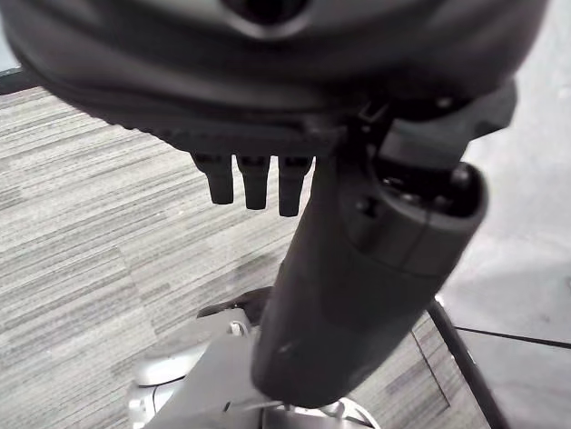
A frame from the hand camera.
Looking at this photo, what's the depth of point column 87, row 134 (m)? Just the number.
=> 0.617
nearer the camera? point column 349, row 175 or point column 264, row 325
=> point column 349, row 175
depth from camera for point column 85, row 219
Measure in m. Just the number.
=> 0.566
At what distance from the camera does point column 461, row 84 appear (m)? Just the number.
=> 0.043
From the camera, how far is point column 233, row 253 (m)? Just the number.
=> 0.613
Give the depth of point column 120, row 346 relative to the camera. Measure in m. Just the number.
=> 0.514
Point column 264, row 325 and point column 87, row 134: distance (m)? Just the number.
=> 0.715
